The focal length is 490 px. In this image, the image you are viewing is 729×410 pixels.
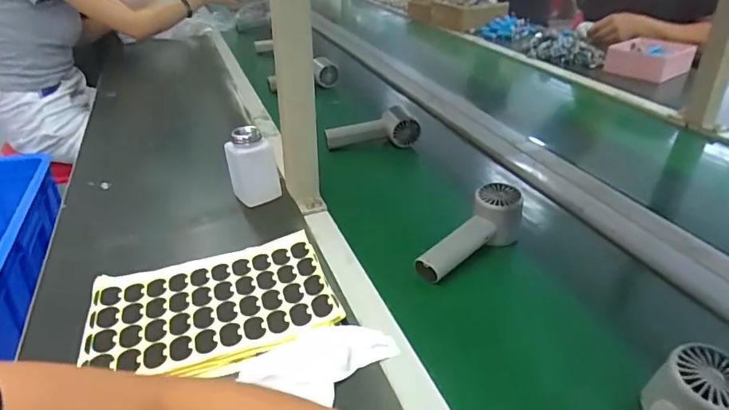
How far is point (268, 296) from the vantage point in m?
0.494

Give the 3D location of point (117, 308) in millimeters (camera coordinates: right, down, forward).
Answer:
(-247, 103, 490)

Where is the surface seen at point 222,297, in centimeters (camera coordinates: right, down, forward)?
(-14.5, 9.4, 49.8)

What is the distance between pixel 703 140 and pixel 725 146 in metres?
0.035

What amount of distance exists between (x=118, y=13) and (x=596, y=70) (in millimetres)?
1212

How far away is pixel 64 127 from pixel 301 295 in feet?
3.992

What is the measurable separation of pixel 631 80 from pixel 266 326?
1124 millimetres

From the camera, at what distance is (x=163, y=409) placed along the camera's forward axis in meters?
0.256

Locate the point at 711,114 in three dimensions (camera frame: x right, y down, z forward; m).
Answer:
(0.620, -0.162, 0.877)

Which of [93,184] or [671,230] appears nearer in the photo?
[671,230]

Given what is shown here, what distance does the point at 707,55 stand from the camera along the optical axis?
0.876 meters

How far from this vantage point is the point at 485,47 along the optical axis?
1415 mm

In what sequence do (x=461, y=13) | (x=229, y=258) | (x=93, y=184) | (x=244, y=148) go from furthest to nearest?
(x=461, y=13)
(x=93, y=184)
(x=244, y=148)
(x=229, y=258)

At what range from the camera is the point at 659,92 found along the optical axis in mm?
1174

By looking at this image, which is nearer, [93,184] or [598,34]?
[93,184]

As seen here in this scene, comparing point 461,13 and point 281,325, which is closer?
point 281,325

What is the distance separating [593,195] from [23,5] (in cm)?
140.2

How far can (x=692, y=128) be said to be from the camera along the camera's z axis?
0.889 metres

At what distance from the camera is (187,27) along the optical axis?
1555 millimetres

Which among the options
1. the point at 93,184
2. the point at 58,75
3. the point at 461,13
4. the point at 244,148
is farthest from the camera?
the point at 461,13

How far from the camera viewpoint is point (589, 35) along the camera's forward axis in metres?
1.492

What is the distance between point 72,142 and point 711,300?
1.498 metres

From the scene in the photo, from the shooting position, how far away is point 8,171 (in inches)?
38.00
